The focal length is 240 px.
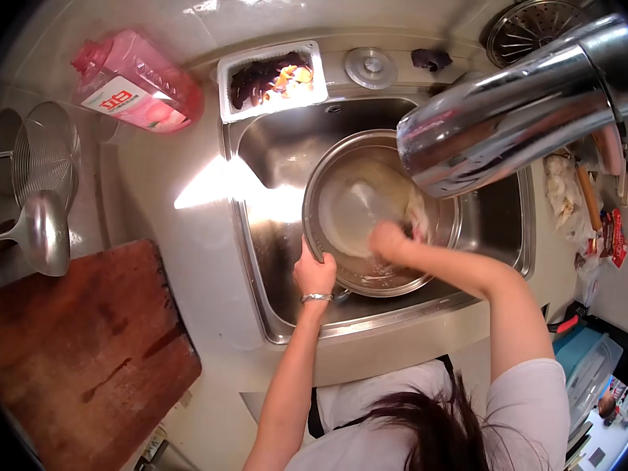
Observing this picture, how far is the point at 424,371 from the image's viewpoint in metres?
0.382

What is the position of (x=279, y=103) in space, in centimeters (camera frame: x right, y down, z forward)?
(-5.0, -18.3, 29.6)

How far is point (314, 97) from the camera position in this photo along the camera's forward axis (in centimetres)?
29.1

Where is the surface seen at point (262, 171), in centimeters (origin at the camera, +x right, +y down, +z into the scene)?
(-11.2, -13.9, 50.4)

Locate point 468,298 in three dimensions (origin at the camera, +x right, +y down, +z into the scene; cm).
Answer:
(30.3, 12.5, 39.3)

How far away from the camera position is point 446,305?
39.7 cm

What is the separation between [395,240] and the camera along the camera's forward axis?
45.9 cm

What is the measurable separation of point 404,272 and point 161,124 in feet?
1.841

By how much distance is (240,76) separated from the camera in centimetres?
29.1

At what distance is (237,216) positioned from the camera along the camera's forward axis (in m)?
0.379

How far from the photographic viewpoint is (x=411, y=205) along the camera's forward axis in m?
0.534

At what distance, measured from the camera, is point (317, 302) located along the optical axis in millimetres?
373

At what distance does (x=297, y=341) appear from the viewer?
34.1 cm
